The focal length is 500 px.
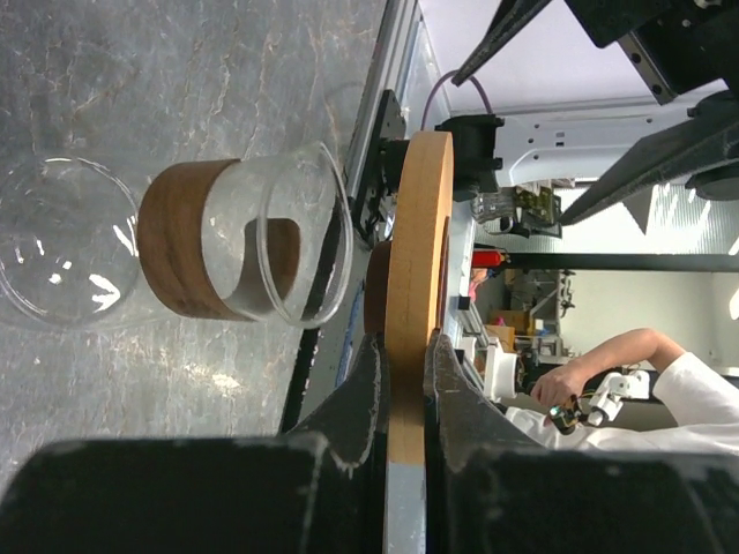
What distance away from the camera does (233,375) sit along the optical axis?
37.3 cm

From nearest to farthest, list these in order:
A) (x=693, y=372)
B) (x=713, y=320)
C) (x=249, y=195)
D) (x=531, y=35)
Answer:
(x=249, y=195) < (x=531, y=35) < (x=693, y=372) < (x=713, y=320)

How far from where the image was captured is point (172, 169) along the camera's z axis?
0.687 feet

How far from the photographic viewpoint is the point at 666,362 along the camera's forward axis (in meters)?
1.066

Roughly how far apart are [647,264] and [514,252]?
1.105m

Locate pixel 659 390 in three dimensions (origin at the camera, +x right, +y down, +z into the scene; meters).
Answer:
(0.637, 0.250, 1.036)

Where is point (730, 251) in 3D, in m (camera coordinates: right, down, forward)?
(2.943, -0.213, 3.795)

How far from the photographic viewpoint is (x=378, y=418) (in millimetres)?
83

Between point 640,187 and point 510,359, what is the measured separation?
101.2 cm

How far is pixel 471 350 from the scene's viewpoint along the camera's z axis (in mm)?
1016

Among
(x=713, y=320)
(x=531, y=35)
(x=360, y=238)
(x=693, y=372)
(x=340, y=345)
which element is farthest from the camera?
(x=713, y=320)

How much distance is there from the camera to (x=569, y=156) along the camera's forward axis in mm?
491

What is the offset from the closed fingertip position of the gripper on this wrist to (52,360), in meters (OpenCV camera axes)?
(-0.161, 0.021, 0.100)

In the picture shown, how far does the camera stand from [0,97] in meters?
0.227

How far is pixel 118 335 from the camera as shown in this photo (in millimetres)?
282

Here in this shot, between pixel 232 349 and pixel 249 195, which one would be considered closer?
pixel 249 195

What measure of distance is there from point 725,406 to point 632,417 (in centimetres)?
18.7

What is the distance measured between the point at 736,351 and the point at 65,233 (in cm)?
459.4

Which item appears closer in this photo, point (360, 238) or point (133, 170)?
point (133, 170)

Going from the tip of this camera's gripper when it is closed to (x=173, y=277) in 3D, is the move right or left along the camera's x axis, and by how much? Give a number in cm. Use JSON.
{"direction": "left", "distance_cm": 8.5}

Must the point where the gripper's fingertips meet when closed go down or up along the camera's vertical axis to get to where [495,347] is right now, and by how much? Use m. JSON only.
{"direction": "down", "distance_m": 0.154}

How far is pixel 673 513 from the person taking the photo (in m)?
0.028

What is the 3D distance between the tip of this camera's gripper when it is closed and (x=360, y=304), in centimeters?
42.4

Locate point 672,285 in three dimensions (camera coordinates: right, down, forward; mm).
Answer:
(2498, 72, 3887)

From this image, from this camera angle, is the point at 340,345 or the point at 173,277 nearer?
the point at 173,277

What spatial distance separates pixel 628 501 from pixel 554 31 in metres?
0.842

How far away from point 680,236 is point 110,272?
456.8 centimetres
